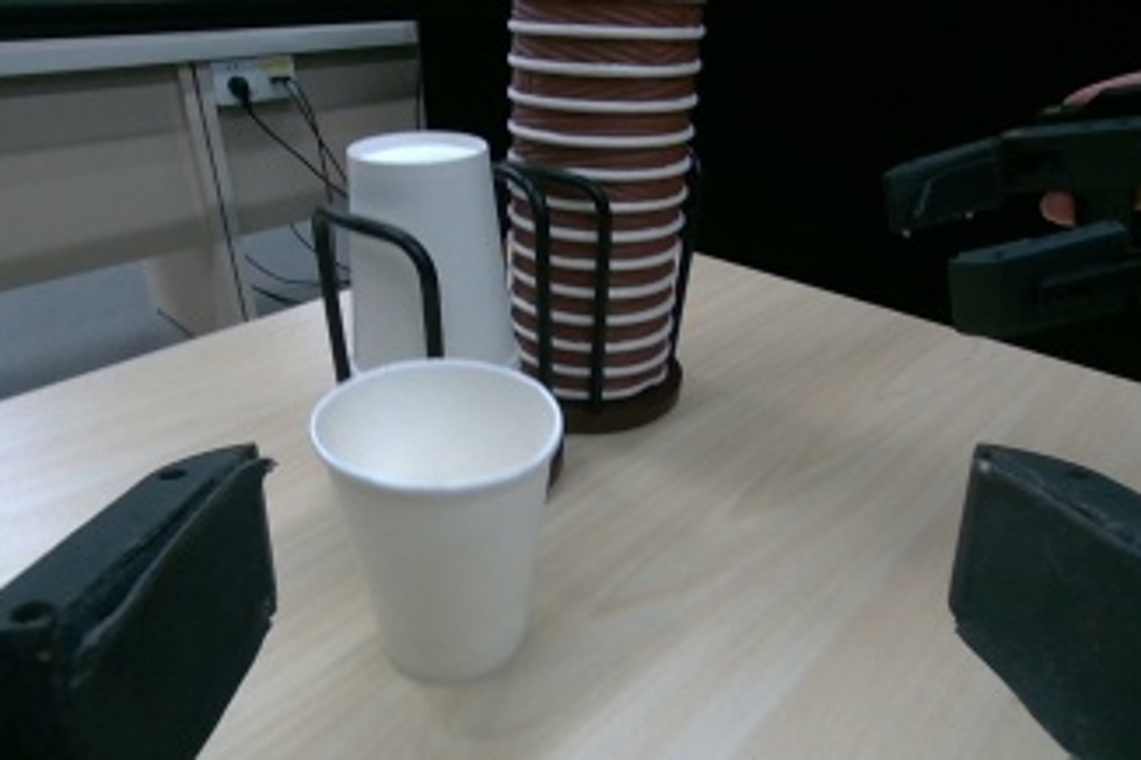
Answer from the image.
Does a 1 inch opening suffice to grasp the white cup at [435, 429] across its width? no
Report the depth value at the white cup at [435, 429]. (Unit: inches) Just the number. 10.5
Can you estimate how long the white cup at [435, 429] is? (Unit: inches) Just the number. 4.1
